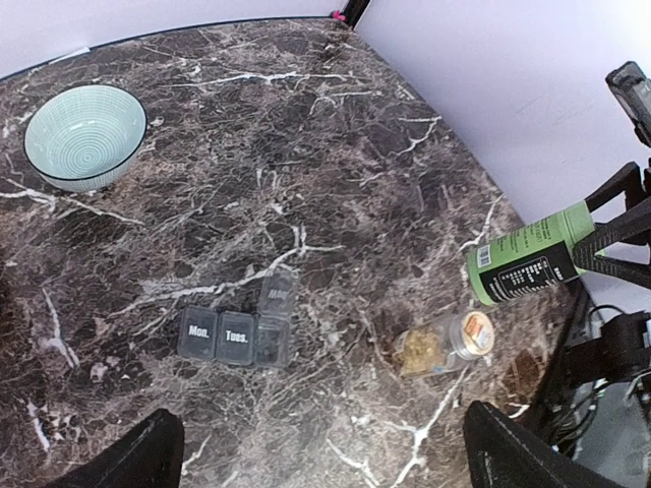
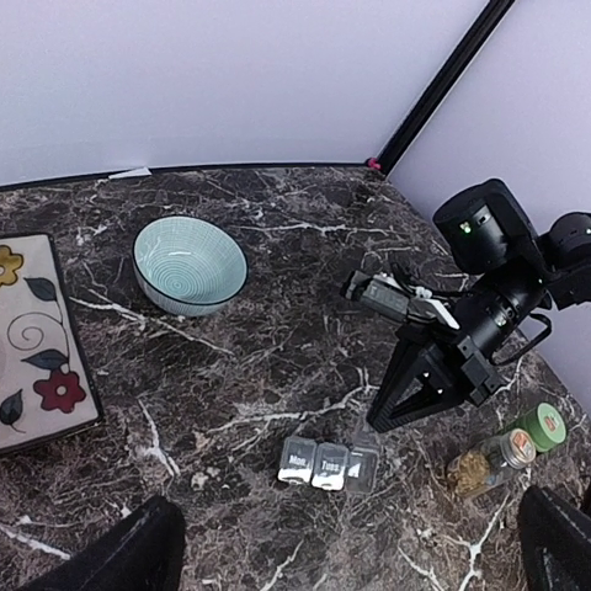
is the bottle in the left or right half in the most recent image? Right.
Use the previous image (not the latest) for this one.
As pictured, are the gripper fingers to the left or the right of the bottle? Left.
